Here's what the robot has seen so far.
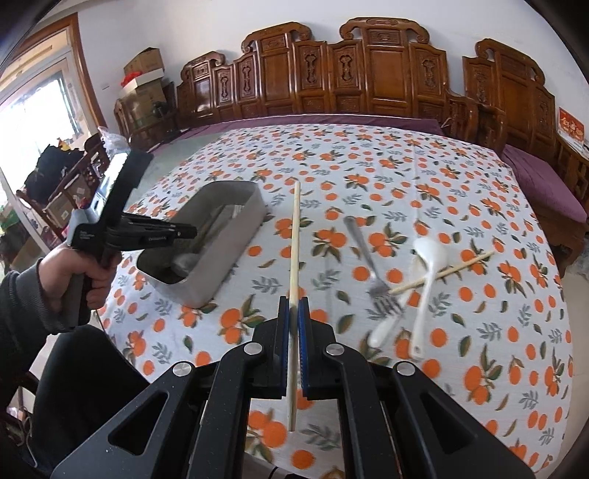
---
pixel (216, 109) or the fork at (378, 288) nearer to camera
the fork at (378, 288)
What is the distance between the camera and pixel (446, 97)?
79.9 cm
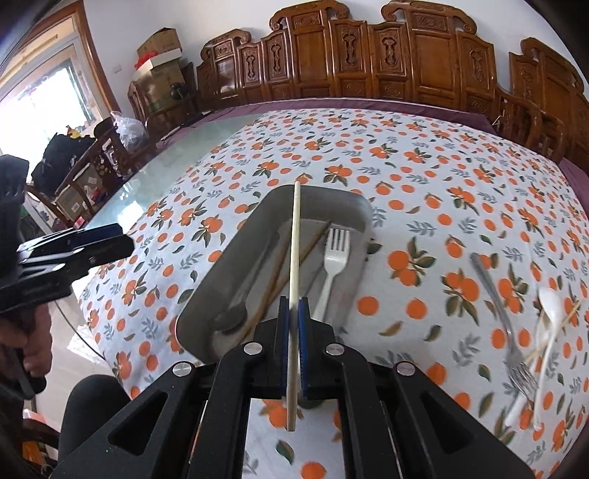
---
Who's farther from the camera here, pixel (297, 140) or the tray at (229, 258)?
pixel (297, 140)
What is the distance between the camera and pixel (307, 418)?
15.0 cm
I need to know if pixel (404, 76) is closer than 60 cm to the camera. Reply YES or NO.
NO
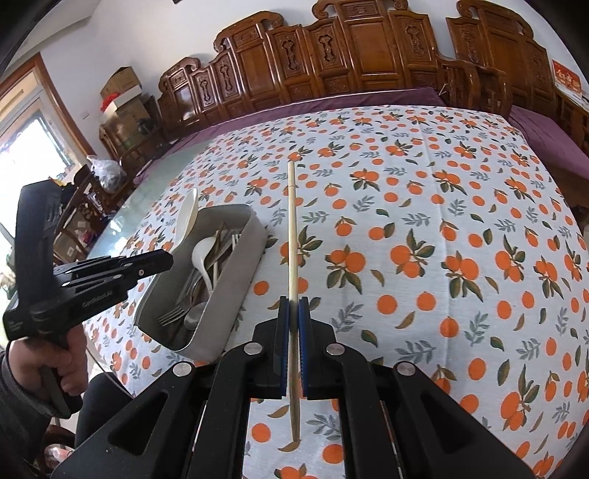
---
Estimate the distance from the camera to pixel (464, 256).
20.8 cm
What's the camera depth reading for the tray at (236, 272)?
25.7 cm
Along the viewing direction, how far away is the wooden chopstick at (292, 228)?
15.0 cm
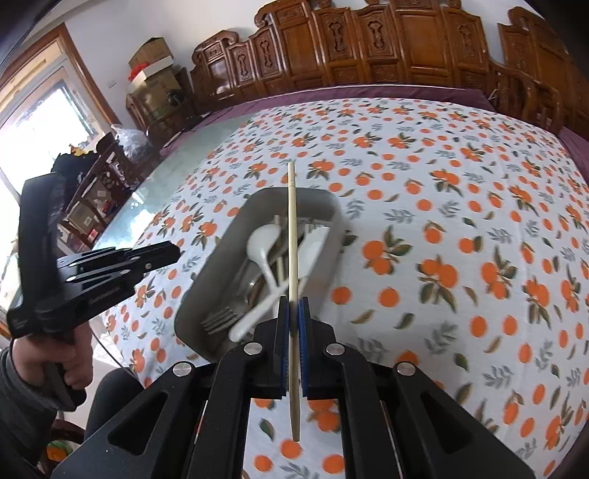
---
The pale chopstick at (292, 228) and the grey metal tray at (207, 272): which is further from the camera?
the grey metal tray
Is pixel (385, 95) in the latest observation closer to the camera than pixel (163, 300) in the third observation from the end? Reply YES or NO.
NO
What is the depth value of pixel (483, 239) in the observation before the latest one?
20.7 cm
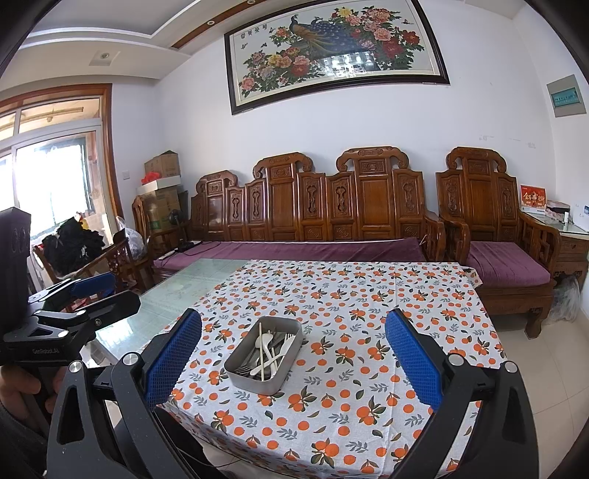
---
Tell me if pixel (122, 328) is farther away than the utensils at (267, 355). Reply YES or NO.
YES
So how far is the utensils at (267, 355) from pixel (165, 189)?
210.6 cm
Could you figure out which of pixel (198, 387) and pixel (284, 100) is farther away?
pixel (284, 100)
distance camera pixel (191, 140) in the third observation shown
139.8 cm
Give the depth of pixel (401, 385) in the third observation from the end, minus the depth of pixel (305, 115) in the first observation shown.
-116.5 cm
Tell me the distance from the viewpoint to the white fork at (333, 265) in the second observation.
23.6 cm
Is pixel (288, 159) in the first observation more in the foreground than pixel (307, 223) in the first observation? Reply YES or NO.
NO
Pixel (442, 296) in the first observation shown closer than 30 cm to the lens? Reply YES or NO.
YES
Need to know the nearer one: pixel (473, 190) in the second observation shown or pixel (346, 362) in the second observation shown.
pixel (346, 362) in the second observation shown
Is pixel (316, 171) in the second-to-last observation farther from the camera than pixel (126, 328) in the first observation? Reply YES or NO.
YES
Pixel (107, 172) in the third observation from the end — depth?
136.3 cm
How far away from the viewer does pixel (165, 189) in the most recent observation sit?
197.9 cm
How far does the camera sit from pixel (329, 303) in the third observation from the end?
23.5 cm
